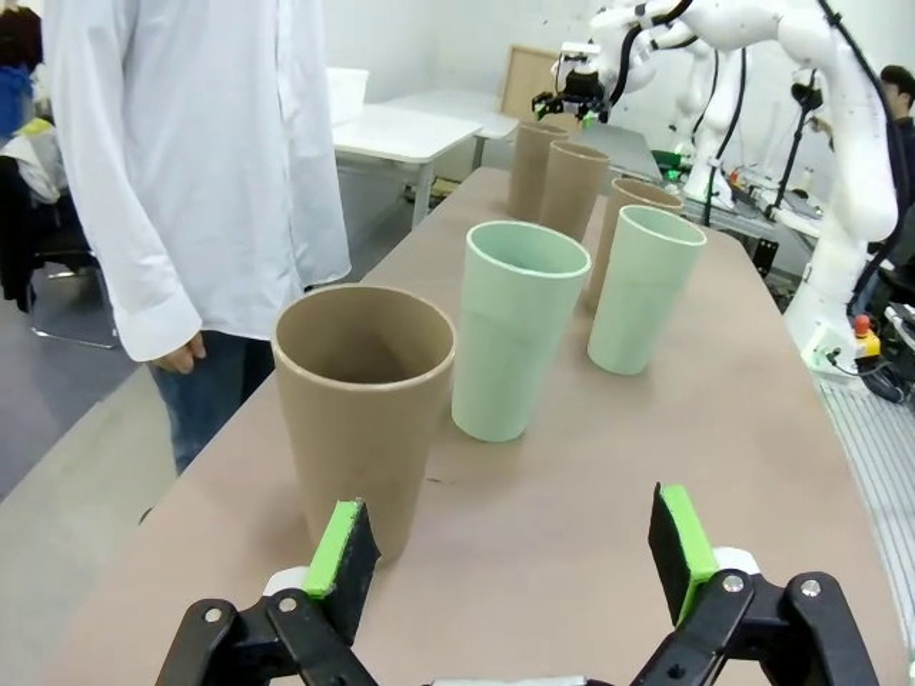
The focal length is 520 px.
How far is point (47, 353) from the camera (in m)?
1.659
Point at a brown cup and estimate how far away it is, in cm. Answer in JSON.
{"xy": [576, 170], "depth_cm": 65.9}
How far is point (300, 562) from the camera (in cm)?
29.7
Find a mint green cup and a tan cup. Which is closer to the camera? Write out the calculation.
Mint green cup: at (519, 335), depth ~ 34.5 cm
Tan cup: at (363, 353), depth ~ 28.0 cm
Comparison: 28.0 < 34.5
Answer: tan cup
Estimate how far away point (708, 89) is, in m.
2.110
